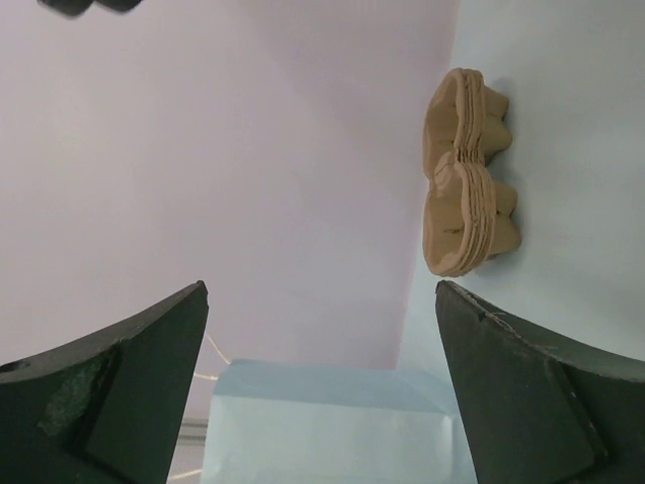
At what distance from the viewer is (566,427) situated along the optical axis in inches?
2.75

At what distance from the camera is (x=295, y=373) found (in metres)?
0.443

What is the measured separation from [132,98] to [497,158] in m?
0.512

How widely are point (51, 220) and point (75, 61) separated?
24.0 cm

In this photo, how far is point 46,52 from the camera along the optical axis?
0.554m

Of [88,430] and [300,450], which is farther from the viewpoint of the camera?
[300,450]

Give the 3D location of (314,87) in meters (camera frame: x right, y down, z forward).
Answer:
(-0.017, -0.241, 0.599)

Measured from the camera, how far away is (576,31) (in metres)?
0.316

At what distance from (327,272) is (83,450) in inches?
23.49

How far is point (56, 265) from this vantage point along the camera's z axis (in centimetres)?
62.4

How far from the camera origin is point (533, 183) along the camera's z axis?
1.156 ft

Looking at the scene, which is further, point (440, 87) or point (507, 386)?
point (440, 87)

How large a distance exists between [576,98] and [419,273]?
1.157ft

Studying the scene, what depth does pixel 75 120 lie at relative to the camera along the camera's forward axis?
577 millimetres

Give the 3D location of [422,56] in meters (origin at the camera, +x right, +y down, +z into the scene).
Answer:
(0.149, -0.290, 0.602)

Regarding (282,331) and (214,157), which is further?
(282,331)

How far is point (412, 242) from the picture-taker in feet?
2.191

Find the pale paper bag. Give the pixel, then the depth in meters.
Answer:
(323, 424), 0.341 meters
